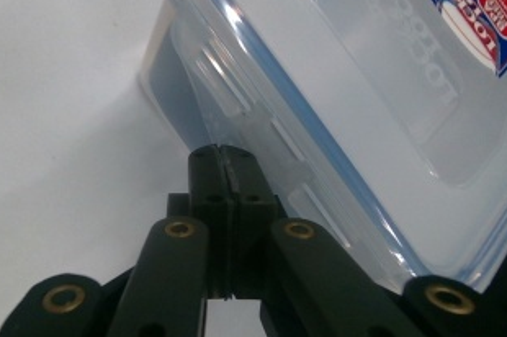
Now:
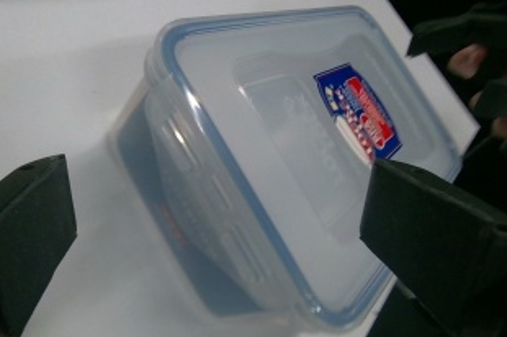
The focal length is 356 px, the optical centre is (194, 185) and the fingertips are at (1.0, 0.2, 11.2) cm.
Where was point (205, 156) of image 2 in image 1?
[257, 92]
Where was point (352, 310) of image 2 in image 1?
[474, 272]
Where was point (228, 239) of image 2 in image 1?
[298, 198]
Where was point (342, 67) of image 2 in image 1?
out of view
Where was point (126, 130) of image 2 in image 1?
[157, 68]
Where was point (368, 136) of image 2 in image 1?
[490, 24]
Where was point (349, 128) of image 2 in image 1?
[461, 17]
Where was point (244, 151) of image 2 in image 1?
[309, 73]
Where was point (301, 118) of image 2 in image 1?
[390, 13]
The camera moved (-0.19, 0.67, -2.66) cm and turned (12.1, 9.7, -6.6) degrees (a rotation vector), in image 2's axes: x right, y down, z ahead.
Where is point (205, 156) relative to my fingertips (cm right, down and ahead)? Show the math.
In image 1: (257, 92)
Lens distortion: small
With the camera's turn undone = (257, 92) rotated by (-12.1, -9.7, 6.6) degrees = (201, 174)
Parallax in y = 174 − 156 = 18 px
Pixels from centre = 174 − 185 = -11 px
Depth = (focal length × move down − pixels from centre × move ahead) / parallax = (356 × 0.67 − (-11) × (-2.66)) / 18 = (238.52 − 29.26) / 18 = 209.26 / 18 = 11.6 cm
Right of the camera = (x − centre x) × depth / focal length = (205 − 194) × 11.6 / 356 = 0.4 cm
Down from the camera = (y − centre y) × depth / focal length = (156 − 185) × 11.6 / 356 = -0.9 cm
From the fingertips = (right, down, depth) − fingertips = (0.4, -0.9, 11.6) − (1.0, 0.2, 11.2) = (-0.6, -1.1, 0.4) cm
Between the fingers? maybe
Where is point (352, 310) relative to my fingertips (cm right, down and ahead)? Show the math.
In image 1: (474, 272)
Lens distortion: small
With the camera's turn undone = (474, 272) rotated by (-12.1, -9.7, 6.6) degrees = (390, 371)
Parallax in y = 371 − 310 = 61 px
Pixels from centre = 371 − 185 = 186 px
Depth = (focal length × move down − pixels from centre × move ahead) / parallax = (356 × 0.67 − 186 × (-2.66)) / 61 = (238.52 − (-494.76)) / 61 = 733.28 / 61 = 12.0 cm
Right of the camera = (x − centre x) × depth / focal length = (352 − 194) × 12.0 / 356 = 5.3 cm
Down from the camera = (y − centre y) × depth / focal length = (310 − 185) × 12.0 / 356 = 4.2 cm
From the fingertips = (right, down, depth) − fingertips = (5.3, 4.2, 12.0) − (1.0, 0.2, 11.2) = (4.3, 4.0, 0.8) cm
Between the fingers? no
